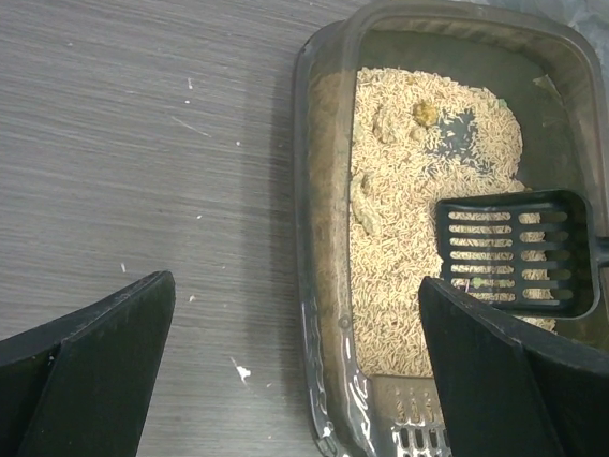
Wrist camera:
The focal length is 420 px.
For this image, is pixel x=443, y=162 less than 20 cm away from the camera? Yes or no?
no
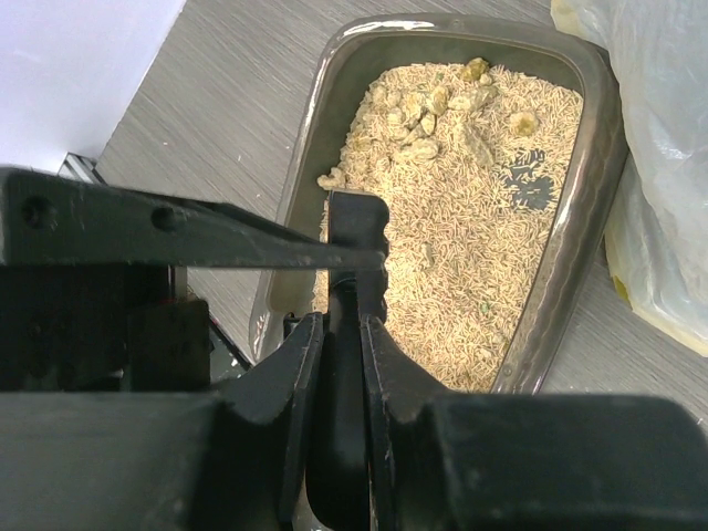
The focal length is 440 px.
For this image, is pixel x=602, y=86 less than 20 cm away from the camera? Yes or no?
no
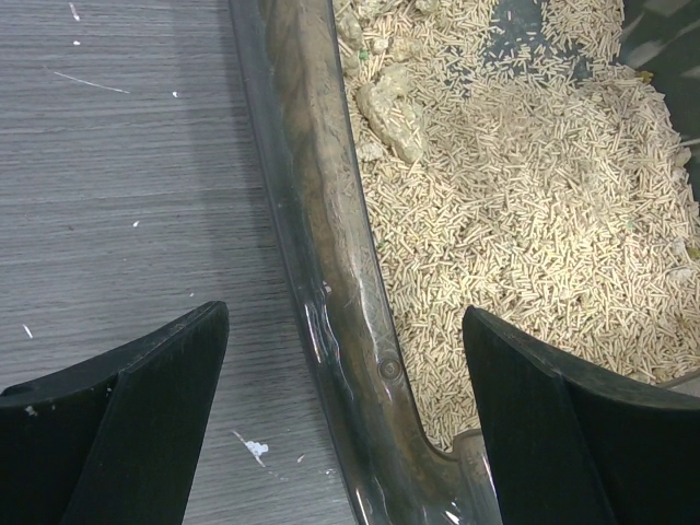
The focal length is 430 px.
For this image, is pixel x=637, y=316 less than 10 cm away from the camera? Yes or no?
no
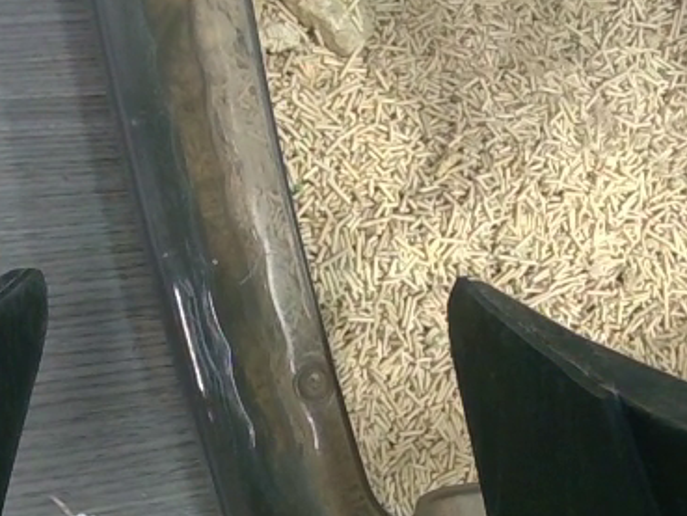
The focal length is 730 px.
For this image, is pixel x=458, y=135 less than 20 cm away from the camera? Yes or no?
no
